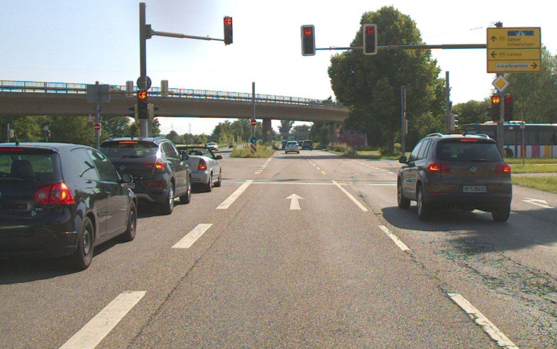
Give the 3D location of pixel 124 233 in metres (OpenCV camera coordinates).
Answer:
(-2.33, 0.85, 11.18)

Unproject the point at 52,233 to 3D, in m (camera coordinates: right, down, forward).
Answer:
(-2.53, 0.63, 8.27)

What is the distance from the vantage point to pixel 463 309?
21.9 ft

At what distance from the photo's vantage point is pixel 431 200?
13.9 metres

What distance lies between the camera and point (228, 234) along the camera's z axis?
1201 cm

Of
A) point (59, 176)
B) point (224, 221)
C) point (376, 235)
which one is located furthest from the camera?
point (224, 221)

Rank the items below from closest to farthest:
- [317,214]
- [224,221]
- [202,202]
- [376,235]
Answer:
[376,235]
[224,221]
[317,214]
[202,202]

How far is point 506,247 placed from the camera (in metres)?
10.7

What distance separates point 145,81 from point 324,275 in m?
22.5

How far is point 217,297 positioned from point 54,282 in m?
1.98

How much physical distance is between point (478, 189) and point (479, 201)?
0.90 feet

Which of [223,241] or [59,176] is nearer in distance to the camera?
[59,176]

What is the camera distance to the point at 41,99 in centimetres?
7852

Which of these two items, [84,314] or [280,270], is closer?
[84,314]

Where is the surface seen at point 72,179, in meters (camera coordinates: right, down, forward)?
(-2.33, 0.05, 8.33)

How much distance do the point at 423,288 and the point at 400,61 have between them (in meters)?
66.7

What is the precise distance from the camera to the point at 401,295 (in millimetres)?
7158

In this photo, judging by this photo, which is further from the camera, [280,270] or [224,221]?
[224,221]

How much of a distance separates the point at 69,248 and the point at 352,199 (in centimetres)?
1191

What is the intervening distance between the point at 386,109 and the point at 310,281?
215ft

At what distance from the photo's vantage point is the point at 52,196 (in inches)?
328

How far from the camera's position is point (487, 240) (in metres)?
11.5

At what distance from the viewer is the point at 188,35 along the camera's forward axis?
31087 mm
